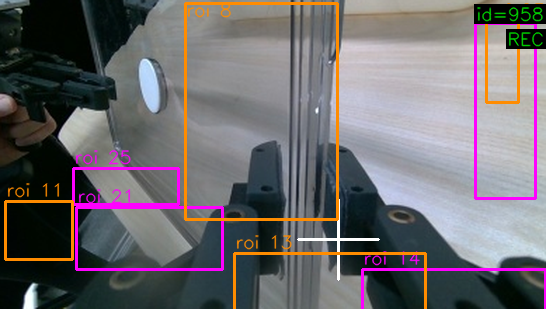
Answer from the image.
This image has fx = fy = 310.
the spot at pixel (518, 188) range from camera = 0.13 m
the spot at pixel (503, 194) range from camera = 0.13 m
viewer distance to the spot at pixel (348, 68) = 0.22 m
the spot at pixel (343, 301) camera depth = 0.15 m
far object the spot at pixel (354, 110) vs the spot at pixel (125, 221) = the spot at pixel (125, 221)
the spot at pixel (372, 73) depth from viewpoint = 0.20 m
